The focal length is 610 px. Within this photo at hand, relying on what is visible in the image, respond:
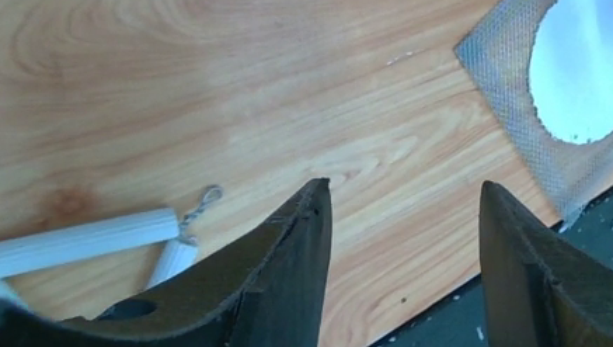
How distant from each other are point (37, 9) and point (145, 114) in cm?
4.4

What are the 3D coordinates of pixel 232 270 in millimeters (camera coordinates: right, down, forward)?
(-10, 14, 93)

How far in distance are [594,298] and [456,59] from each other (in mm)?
192

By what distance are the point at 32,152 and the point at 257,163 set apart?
0.072 m

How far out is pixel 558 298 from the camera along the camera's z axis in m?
0.077

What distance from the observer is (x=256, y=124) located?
0.226m

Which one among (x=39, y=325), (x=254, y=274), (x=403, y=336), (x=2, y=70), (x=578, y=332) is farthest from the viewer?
(x=403, y=336)

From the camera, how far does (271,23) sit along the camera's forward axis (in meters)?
0.218

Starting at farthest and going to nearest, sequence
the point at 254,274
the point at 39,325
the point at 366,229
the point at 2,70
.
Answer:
the point at 366,229
the point at 2,70
the point at 254,274
the point at 39,325

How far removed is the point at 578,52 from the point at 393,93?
0.359 ft

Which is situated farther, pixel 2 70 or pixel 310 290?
pixel 2 70

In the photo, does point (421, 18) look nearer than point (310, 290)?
No

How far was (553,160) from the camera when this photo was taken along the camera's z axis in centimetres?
29.5

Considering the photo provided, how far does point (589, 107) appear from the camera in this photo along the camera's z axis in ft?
0.968

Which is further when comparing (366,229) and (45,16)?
(366,229)

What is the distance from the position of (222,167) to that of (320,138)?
39mm

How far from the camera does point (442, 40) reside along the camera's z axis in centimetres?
25.0

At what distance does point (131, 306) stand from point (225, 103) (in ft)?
0.476

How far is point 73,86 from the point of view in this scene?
7.82 inches

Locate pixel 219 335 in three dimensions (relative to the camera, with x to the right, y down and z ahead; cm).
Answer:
(-0.8, 1.6, 6.5)

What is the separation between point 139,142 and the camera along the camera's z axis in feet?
0.693

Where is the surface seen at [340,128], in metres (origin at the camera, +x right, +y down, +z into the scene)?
(0.014, -0.018, 0.241)

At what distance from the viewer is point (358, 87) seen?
9.41 inches
